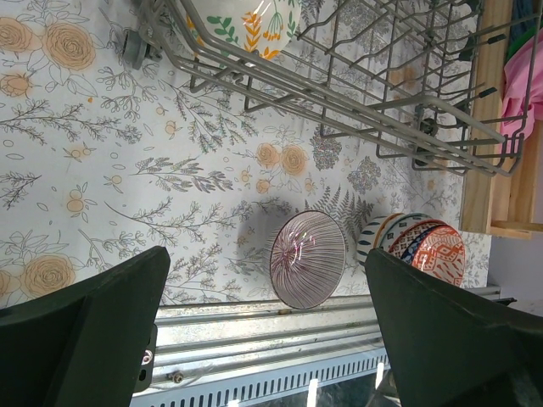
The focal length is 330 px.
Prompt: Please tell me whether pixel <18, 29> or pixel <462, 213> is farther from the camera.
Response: pixel <462, 213>

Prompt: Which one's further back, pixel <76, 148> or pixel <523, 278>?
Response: pixel <523, 278>

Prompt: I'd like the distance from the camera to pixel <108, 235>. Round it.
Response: roughly 0.31 m

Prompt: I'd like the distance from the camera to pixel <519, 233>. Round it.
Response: roughly 0.72 m

